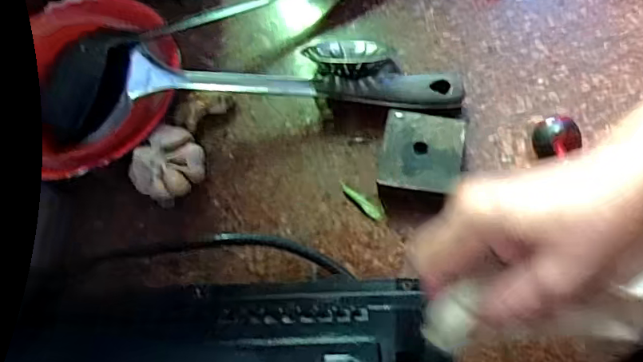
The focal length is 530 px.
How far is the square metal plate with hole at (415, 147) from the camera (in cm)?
39.8
